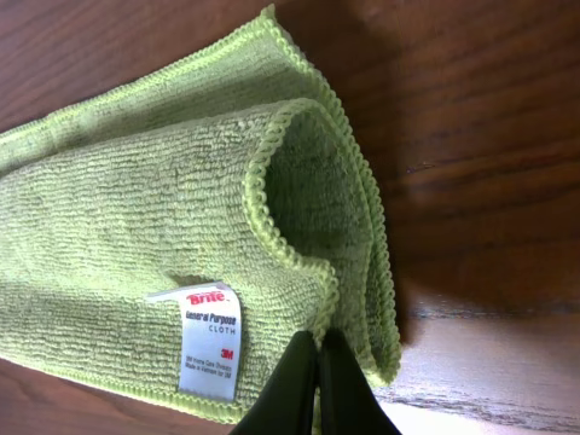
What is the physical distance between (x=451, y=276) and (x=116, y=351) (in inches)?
4.90

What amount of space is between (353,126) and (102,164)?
0.267 ft

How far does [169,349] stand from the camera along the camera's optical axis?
0.140 m

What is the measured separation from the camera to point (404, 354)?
11.4 cm

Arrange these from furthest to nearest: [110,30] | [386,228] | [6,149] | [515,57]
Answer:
[6,149] → [110,30] → [386,228] → [515,57]

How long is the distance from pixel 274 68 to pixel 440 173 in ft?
0.188

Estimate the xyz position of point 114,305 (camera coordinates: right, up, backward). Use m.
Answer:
(-0.068, -0.034, -0.157)

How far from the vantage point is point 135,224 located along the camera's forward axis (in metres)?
0.118

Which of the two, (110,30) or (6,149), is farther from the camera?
(6,149)

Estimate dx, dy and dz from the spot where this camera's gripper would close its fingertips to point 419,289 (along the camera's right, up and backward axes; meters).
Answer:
(0.031, 0.014, -0.014)

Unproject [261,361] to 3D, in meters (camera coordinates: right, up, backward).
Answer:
(-0.008, -0.044, -0.120)

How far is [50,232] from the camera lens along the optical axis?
14.9cm

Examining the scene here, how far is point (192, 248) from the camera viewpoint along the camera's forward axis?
108 mm

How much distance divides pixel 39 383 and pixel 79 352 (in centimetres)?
10.1

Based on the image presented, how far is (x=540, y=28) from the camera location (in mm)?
87

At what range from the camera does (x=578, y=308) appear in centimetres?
8.9

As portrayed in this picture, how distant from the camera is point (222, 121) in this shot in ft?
0.339

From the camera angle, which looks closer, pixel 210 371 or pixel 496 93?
pixel 496 93

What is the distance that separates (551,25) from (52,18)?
0.661ft

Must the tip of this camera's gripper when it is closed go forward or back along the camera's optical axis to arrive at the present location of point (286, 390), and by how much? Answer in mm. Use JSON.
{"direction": "back", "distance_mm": 29}

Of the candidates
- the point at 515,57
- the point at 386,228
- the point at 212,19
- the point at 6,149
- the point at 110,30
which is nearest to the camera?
the point at 515,57

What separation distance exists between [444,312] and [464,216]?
1.08 inches

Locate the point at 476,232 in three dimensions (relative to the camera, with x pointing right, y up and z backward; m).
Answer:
(0.049, -0.004, -0.099)

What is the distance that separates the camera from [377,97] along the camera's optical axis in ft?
0.357

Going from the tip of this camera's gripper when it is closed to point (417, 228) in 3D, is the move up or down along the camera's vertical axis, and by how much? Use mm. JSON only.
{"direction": "up", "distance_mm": 31}

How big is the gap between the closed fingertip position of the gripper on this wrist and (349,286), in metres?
0.020

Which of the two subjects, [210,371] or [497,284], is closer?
[497,284]
